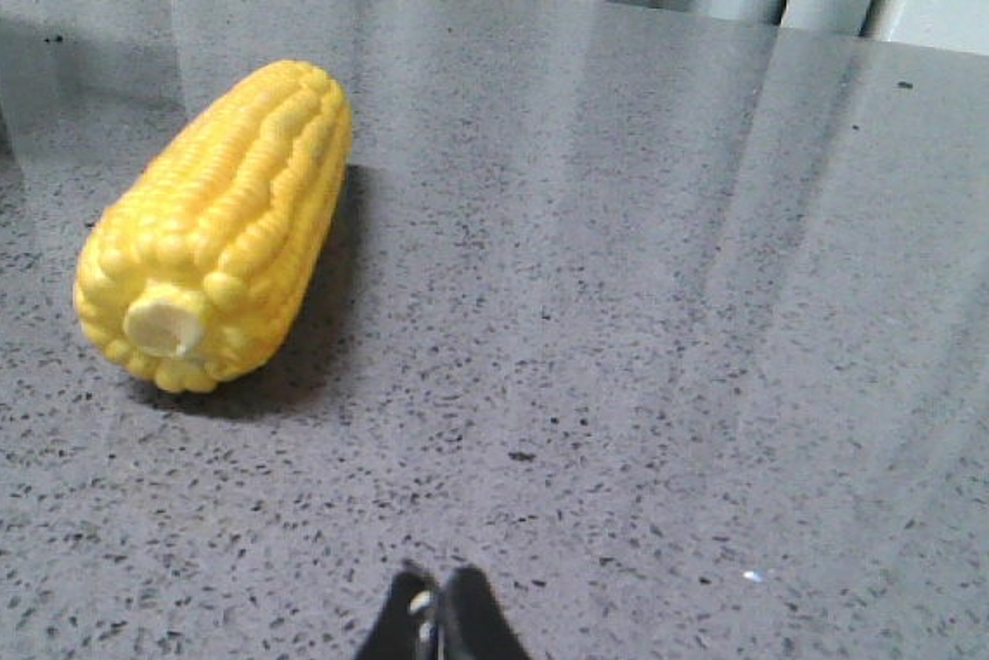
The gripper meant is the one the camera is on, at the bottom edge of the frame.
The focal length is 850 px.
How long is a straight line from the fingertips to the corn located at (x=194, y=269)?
10.2 cm.

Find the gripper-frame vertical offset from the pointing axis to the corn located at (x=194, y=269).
3.3 cm up.

